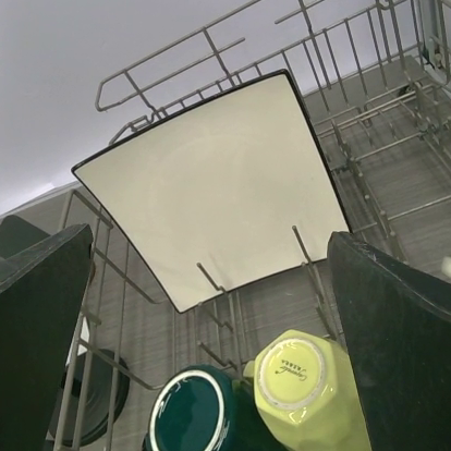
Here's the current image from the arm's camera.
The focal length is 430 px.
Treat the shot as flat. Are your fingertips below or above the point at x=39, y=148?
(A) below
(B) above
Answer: A
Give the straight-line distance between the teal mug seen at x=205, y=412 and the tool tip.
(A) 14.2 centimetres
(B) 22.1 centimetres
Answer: B
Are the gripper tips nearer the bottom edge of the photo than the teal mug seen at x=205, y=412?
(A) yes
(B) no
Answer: B
